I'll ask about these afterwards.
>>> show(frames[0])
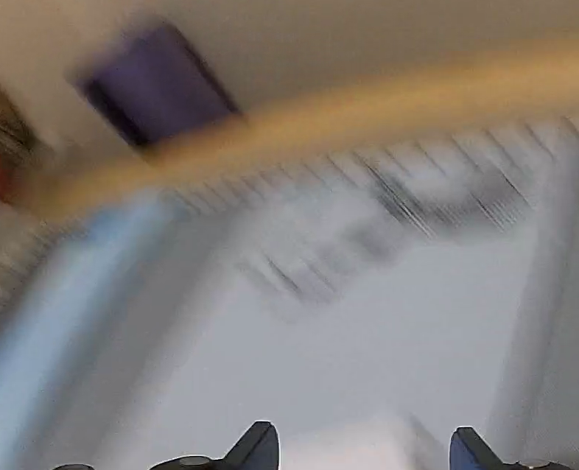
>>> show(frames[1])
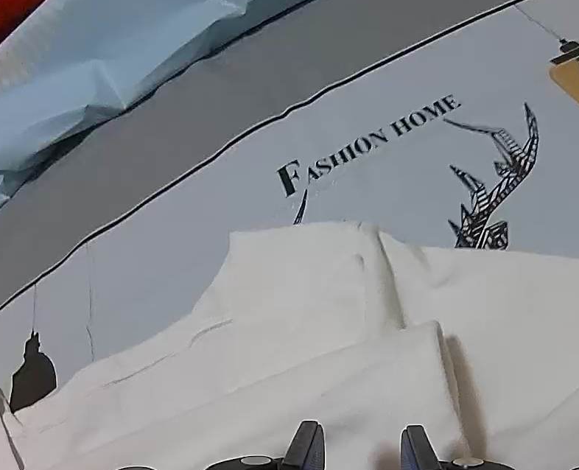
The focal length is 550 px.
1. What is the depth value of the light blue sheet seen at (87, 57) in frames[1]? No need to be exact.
54cm from the camera.
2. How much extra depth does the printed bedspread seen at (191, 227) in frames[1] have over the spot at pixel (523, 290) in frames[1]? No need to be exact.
14cm behind.
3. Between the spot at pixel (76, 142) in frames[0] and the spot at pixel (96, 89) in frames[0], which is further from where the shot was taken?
The spot at pixel (76, 142) in frames[0] is further.
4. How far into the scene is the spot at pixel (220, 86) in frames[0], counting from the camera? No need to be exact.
It's 116cm away.
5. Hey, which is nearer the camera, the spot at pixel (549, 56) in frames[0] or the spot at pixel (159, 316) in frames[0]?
The spot at pixel (549, 56) in frames[0], I think.
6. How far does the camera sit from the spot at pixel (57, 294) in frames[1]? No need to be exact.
Around 42cm.
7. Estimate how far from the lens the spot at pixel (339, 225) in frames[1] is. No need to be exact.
Looks like 31cm.
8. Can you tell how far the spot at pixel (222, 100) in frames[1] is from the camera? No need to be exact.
The depth is 46cm.
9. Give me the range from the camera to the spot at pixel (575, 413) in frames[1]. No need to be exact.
Around 19cm.
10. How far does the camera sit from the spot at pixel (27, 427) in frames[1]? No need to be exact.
Roughly 35cm.
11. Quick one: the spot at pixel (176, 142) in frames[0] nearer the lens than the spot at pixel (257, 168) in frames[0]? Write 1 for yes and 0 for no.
0
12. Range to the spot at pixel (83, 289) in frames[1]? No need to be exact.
Roughly 40cm.
